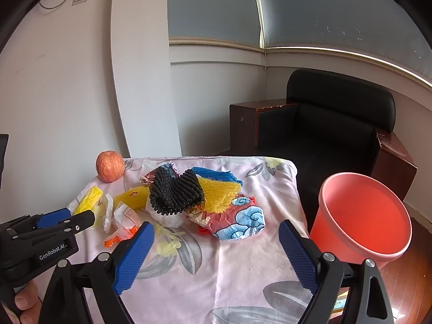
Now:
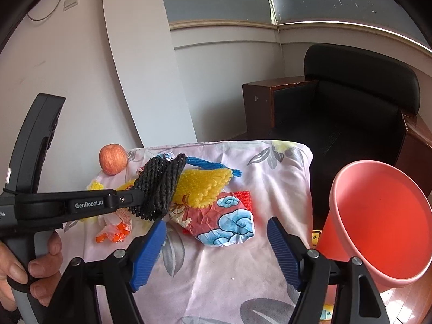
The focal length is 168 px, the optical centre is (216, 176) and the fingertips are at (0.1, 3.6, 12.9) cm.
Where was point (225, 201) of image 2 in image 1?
[238, 200]
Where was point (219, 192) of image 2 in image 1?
[233, 197]
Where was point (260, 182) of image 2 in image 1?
[260, 191]
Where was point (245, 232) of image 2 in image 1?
[257, 224]
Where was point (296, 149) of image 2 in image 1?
[285, 164]
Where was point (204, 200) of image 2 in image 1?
[221, 206]
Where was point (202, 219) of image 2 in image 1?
[220, 216]
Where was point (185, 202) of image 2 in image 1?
[200, 206]
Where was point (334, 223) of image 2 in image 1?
[327, 220]
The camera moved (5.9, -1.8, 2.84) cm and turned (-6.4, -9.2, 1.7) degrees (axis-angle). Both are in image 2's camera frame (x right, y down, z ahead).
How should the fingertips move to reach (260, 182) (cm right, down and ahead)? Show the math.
In image 1: (260, 191)
Lens distortion: small
Without the rotation = (260, 191) rotated by (6.4, 9.2, -1.7) degrees = (290, 171)
Disparity in x = 290 - 260 = 30 px
Pixels from centre = 290 - 216 = 74 px
Depth = (focal length × move right - pixels from centre × move ahead) / disparity = (168 × 5.9 - 74 × 2.84) / 30 = (991.2 - 210.16) / 30 = 781.04 / 30 = 26.0 cm
Right of the camera ≈ 7.1 cm
Down from the camera ≈ 1.0 cm
From the fingertips = (right, down, depth) - fingertips = (7.1, 1.0, 26.0) - (0.1, 3.6, 12.9) = (7.0, -2.6, 13.1) cm
If I closed now, would that point be between the fingertips? no
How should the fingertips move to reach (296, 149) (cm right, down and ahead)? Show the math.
In image 1: (285, 164)
Lens distortion: small
Without the rotation = (285, 164) rotated by (6.4, 9.2, -1.7) degrees = (320, 140)
Disparity in x = 320 - 296 = 24 px
Pixels from centre = 320 - 216 = 104 px
Depth = (focal length × move right - pixels from centre × move ahead) / disparity = (168 × 5.9 - 104 × 2.84) / 24 = (991.2 - 295.36) / 24 = 695.84 / 24 = 29.0 cm
Right of the camera ≈ 15.2 cm
Down from the camera ≈ -5.1 cm
From the fingertips = (right, down, depth) - fingertips = (15.2, -5.1, 29.0) - (0.1, 3.6, 12.9) = (15.1, -8.7, 16.1) cm
If I closed now, would that point be between the fingertips? no
